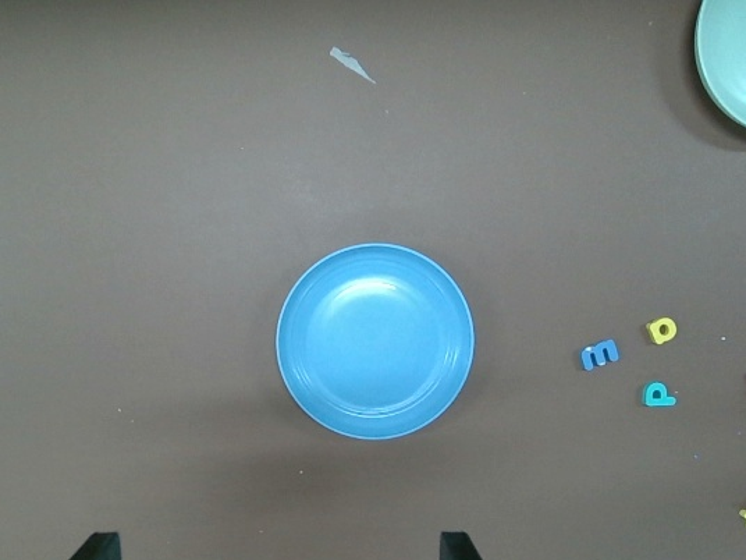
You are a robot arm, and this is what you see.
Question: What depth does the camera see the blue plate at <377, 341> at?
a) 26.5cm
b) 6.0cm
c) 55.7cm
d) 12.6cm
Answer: c

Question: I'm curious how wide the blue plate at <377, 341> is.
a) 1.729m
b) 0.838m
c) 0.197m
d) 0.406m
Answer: c

